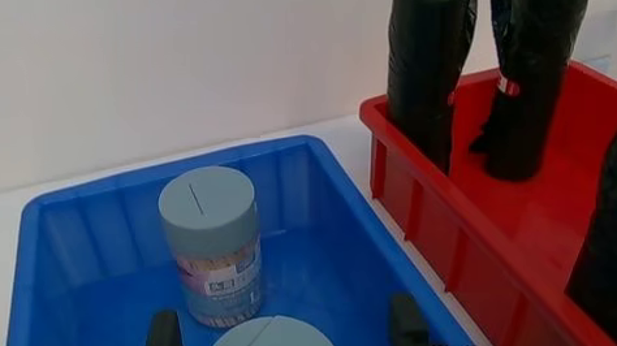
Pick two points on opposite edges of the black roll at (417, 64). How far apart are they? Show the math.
Real size ≈ 4.1 cm
Edge pixels: (389, 61), (460, 71)
Size in pixels = sqrt((460 - 389)^2 + (71 - 61)^2) = 72 px
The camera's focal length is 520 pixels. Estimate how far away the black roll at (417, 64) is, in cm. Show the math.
Distance = focal length * real size / size in pixels = 520 * 4.1 / 72 = 29.6 cm
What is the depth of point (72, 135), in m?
0.394
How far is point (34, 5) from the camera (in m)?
0.338
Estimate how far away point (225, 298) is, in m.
0.268
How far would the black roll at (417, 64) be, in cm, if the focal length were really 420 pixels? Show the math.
Distance = focal length * real size / size in pixels = 420 * 4.1 / 72 = 23.9 cm
